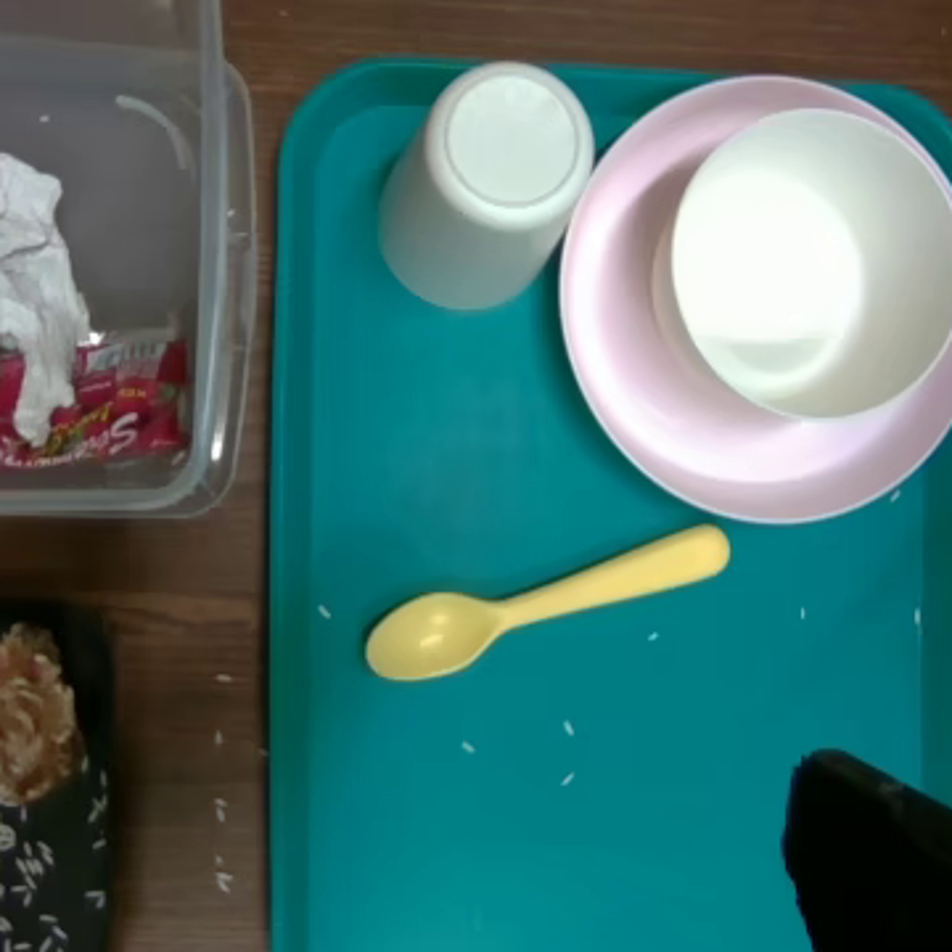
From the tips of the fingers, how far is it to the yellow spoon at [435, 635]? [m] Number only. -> 0.257
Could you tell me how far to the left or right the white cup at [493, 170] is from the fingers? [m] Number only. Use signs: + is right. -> +0.036
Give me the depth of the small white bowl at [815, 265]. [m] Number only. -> 0.377
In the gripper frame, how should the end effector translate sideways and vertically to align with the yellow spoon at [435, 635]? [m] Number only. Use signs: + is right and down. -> +0.022, +0.139
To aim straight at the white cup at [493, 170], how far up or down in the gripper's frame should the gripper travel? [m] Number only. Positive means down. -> -0.040
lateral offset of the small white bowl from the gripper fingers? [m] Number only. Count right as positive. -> +0.191
